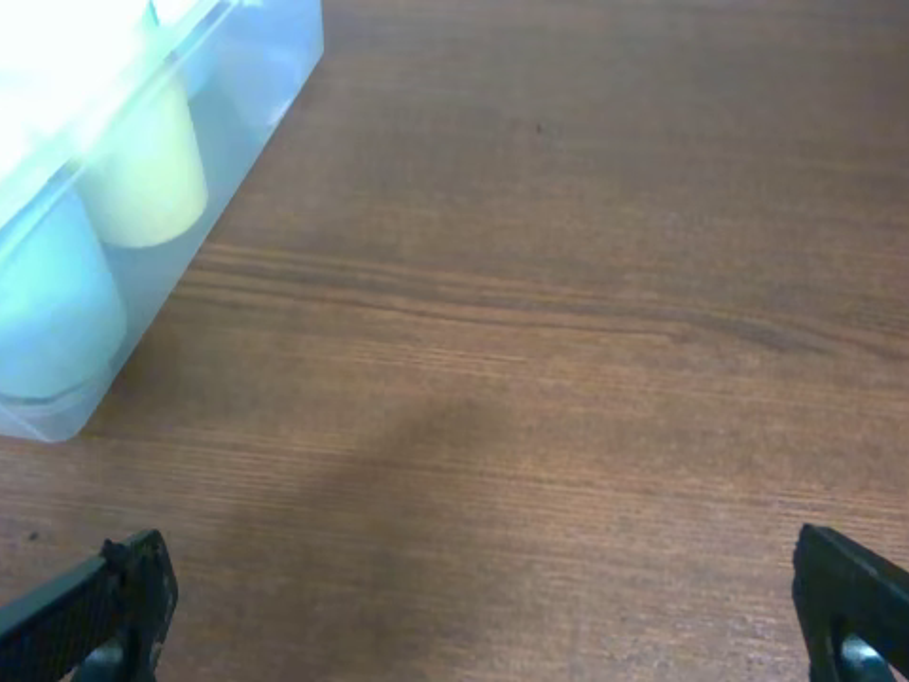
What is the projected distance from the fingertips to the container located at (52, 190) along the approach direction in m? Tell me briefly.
0.113 m more.
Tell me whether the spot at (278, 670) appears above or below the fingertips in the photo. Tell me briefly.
In the photo, the spot at (278, 670) is below the fingertips.
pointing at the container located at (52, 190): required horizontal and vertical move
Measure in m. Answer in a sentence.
The move is 0.127 m to the left and 0.036 m up.
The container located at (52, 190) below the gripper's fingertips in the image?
No.
